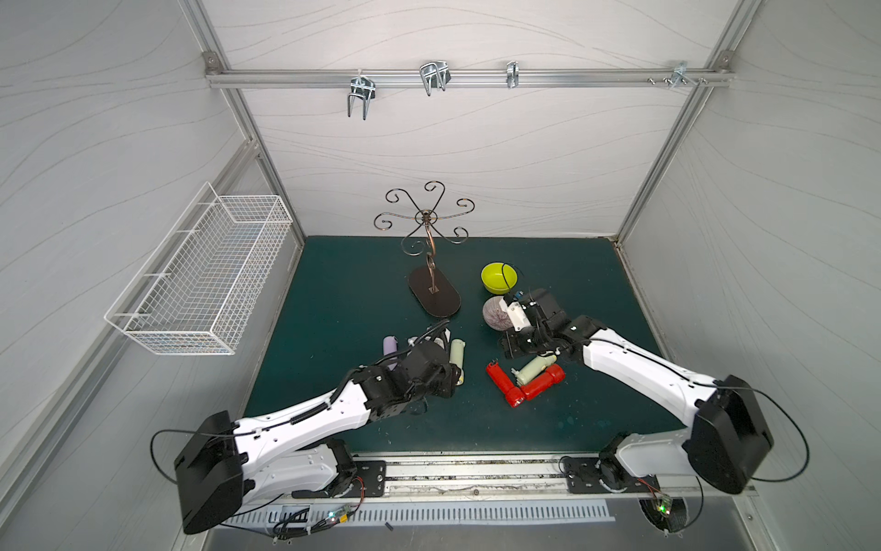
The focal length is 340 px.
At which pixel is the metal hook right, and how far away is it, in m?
(679, 73), 0.779 m
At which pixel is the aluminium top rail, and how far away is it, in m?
(214, 78), 0.784 m
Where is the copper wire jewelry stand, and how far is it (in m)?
(426, 216), 0.842 m
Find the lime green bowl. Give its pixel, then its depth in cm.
(495, 276), 109.7 cm
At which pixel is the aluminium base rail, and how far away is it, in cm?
(579, 475), 74.9 cm
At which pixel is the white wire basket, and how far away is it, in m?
(197, 291), 0.697 m
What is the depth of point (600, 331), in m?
0.58
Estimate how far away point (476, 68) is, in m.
0.83
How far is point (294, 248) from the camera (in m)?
1.24
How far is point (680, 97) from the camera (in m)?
0.89
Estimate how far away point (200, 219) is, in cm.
72.4
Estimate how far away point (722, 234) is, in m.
0.81
